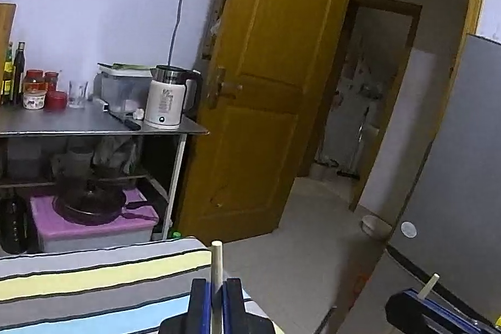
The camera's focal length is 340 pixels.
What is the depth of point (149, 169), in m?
1.675
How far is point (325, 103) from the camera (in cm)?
327.4
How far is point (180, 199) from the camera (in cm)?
167.2
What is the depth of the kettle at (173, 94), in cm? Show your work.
True span: about 24.0 cm
Endpoints: (168, 128), (179, 67)
Span in the image = sqrt((179 - 168)^2 + (128 - 67)^2) = 62 px
Depth = focal length * true span / span in the image = 340 * 24.0 / 62 = 131.6 cm
